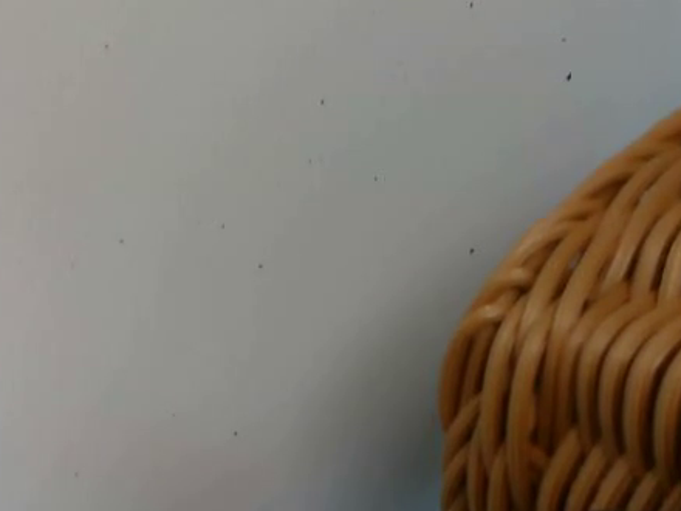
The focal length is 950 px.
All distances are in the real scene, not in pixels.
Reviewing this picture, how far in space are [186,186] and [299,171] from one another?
3.3cm

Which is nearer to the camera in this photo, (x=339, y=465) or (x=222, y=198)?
(x=222, y=198)

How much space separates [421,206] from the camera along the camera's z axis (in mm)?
262

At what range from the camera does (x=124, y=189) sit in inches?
7.39

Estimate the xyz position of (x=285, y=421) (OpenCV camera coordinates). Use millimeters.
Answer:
(-14, 41, 233)

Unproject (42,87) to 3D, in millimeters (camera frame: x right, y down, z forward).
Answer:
(-53, -30, 172)

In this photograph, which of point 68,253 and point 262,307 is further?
point 262,307

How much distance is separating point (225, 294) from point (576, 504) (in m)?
0.103

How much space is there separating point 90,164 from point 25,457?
0.186 feet

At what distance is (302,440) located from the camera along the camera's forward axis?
23.9cm

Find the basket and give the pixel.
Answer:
(674, 370)

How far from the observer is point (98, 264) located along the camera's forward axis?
0.608 feet

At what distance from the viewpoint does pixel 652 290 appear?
0.135 meters

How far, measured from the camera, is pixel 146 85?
188mm

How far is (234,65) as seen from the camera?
0.204m

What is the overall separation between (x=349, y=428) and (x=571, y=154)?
12.9 centimetres

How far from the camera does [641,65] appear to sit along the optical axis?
347 millimetres

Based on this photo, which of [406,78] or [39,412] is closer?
[39,412]
